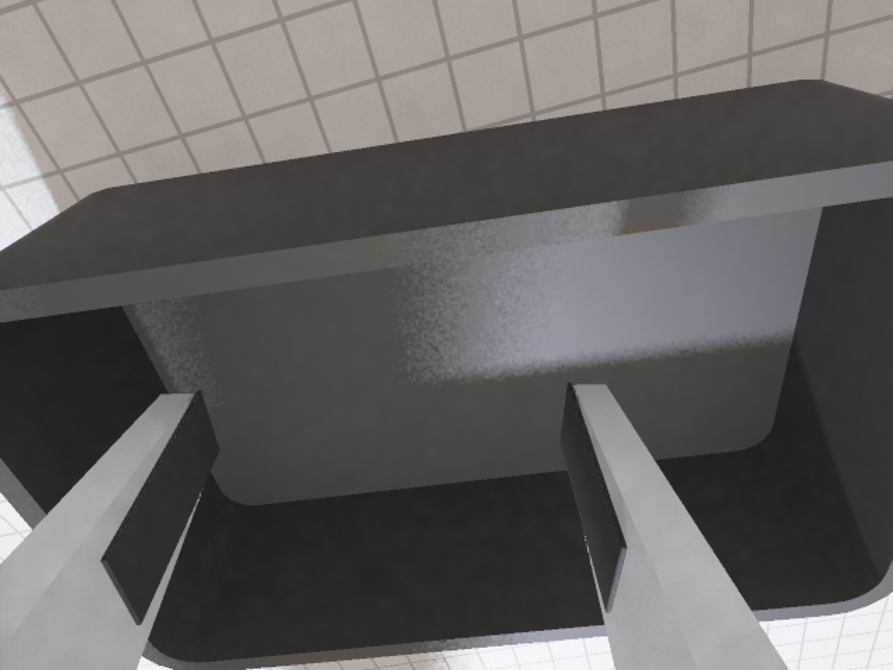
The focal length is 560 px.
Current distance from fingertips to the bin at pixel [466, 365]?
~56 millimetres.
Which of pixel [395, 314] or pixel [440, 55] is nearest the gripper's fingertips?
Pixel [395, 314].
In this wrist-cam shot, is pixel [242, 532] right of the fingers?
Nope.
What's the z-distance of pixel [242, 532] from the camera?
~203 millimetres.
